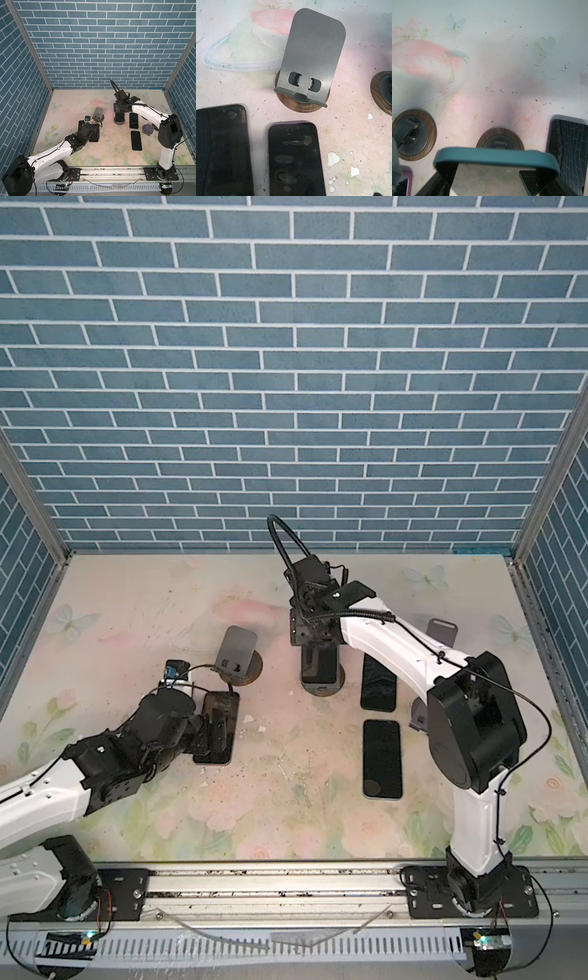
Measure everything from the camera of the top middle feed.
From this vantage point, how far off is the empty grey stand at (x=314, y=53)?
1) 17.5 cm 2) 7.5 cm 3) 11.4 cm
1)
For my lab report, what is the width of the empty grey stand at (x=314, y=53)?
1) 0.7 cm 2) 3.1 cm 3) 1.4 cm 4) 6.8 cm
4)
